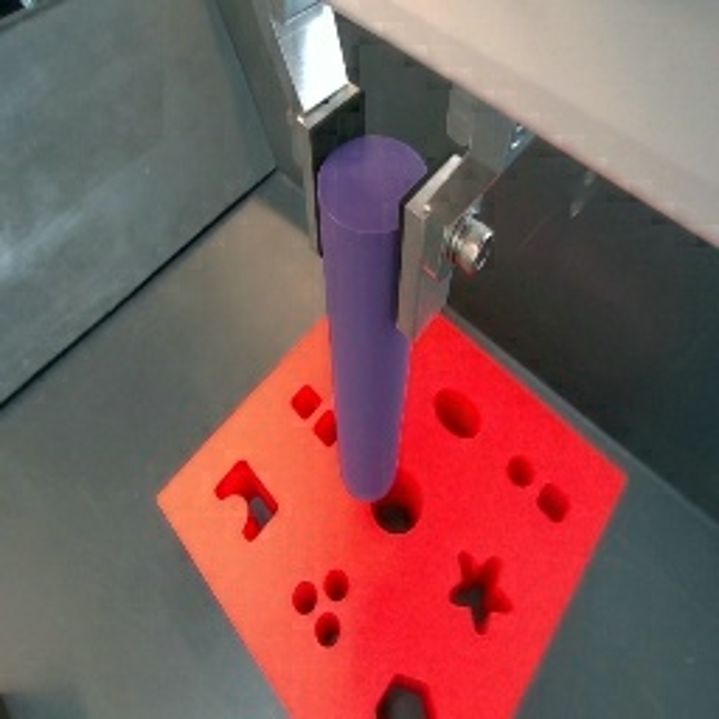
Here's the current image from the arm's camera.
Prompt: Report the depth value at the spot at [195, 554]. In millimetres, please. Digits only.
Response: 280

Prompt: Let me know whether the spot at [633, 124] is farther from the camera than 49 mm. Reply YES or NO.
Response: YES

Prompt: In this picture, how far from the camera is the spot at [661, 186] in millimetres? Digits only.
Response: 62

